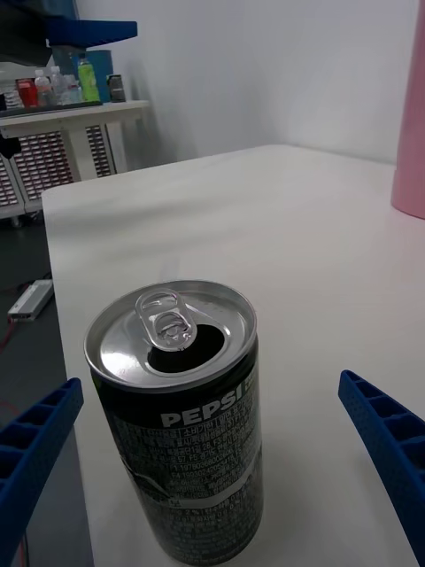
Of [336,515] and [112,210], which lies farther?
[112,210]

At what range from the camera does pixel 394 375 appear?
212 mm

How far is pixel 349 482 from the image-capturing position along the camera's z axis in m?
0.160

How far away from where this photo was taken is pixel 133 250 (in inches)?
16.29

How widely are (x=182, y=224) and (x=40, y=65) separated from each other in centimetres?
23.4

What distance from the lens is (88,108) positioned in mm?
1315

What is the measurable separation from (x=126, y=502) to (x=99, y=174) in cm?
341.8

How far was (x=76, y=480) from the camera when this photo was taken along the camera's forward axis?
103.7cm

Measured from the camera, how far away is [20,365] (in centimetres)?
151.6

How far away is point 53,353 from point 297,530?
161.5 centimetres

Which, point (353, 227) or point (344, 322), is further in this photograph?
point (353, 227)

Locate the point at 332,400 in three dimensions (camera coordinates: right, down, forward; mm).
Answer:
(72, 66, 201)

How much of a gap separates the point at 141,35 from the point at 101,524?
1.971m

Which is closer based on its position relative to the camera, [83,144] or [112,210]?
[112,210]

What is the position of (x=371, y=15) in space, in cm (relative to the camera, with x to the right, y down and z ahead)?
(27.9, -46.6, 59.3)

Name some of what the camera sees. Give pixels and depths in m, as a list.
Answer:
- dark can (181,416): 0.090 m

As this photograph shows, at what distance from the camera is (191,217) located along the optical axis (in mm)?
493

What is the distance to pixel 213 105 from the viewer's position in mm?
1197
